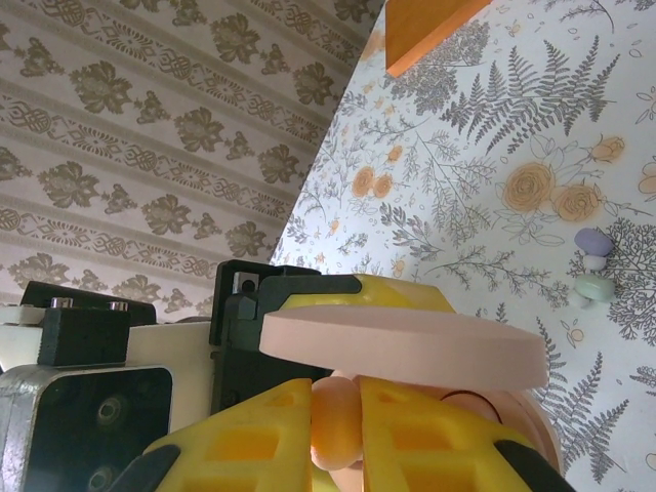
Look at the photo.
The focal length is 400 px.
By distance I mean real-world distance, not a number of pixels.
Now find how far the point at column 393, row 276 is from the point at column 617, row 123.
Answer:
Roughly 22.1 centimetres.
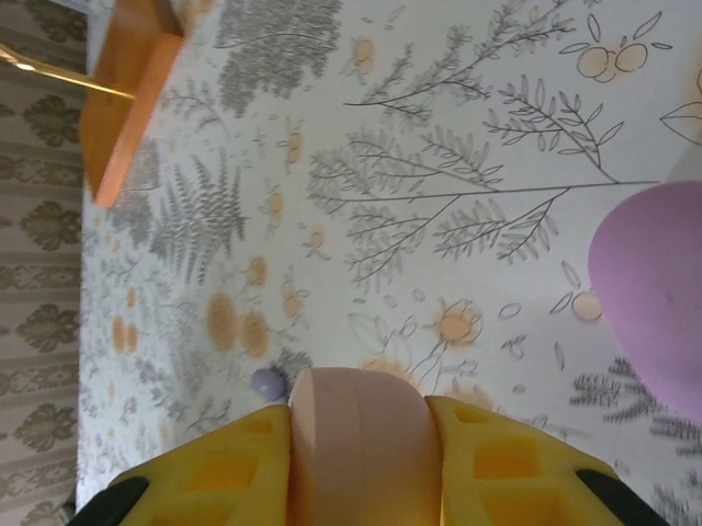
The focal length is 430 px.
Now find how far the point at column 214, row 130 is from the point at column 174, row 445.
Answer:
Roughly 25.2 centimetres.
